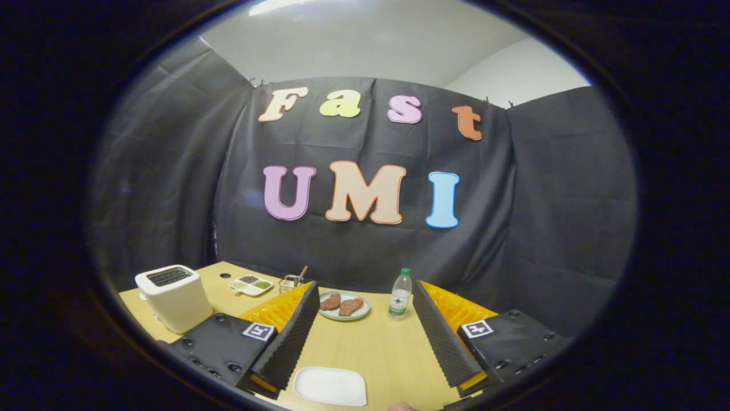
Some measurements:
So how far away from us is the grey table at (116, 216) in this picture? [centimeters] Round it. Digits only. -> not found
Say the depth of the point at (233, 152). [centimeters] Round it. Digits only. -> 84
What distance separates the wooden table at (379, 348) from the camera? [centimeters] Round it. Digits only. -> 38
